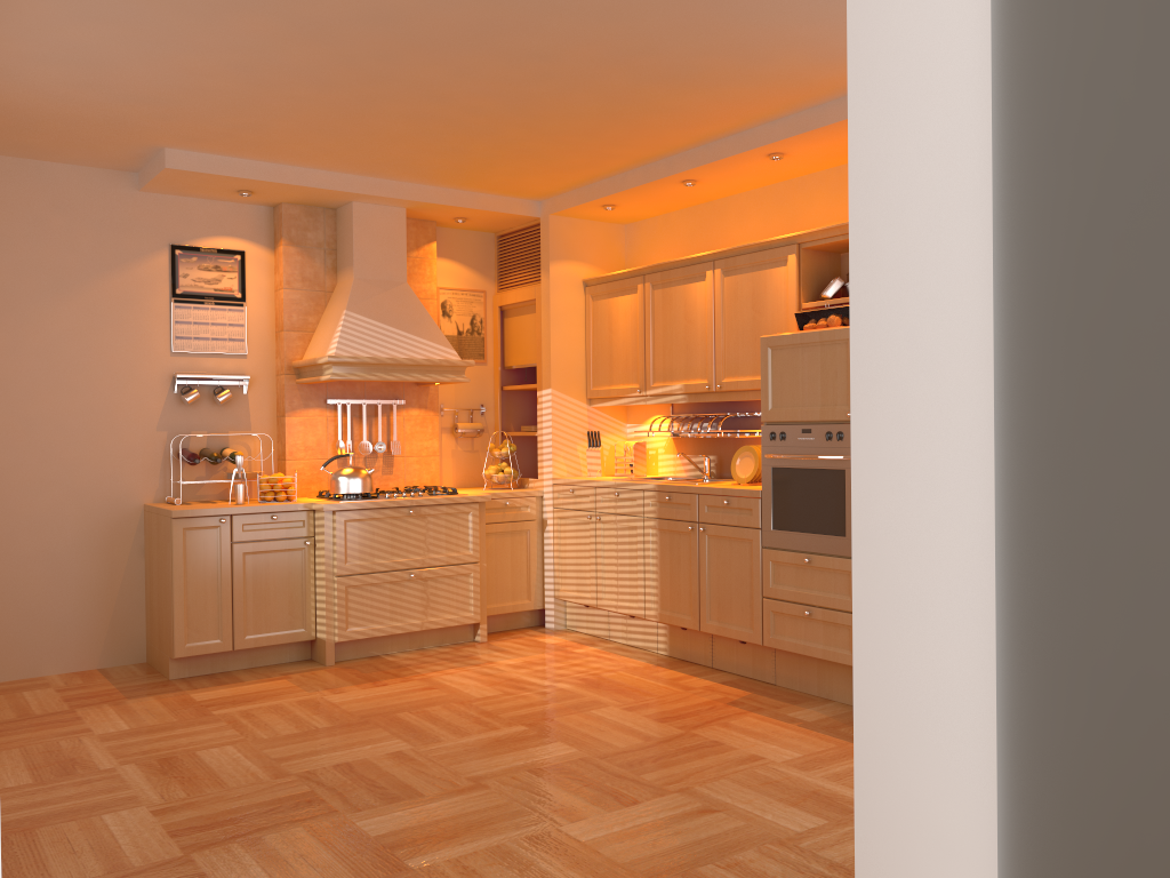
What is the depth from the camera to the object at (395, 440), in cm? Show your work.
Edges: (395, 400), (395, 456)
Real size across the line of sight ~ 34.5 cm
Apparent size = 456 - 400 = 56 px
Focal length ~ 1010 px
Depth = focal length * real size / apparent size = 1010 * 34.5 / 56 = 622.2 cm
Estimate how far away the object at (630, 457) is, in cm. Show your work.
Edges: (629, 441), (629, 476)
Real size across the line of sight ~ 21.9 cm
Apparent size = 476 - 441 = 35 px
Depth = focal length * real size / apparent size = 1010 * 21.9 / 35 = 632.0 cm
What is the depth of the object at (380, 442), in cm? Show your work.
Edges: (380, 401), (380, 453)
Real size across the line of sight ~ 32.0 cm
Apparent size = 453 - 401 = 52 px
Depth = focal length * real size / apparent size = 1010 * 32.0 / 52 = 621.5 cm
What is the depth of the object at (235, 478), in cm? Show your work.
Edges: (239, 452), (239, 504)
Real size across the line of sight ~ 28.0 cm
Apparent size = 504 - 452 = 52 px
Depth = focal length * real size / apparent size = 1010 * 28.0 / 52 = 543.8 cm
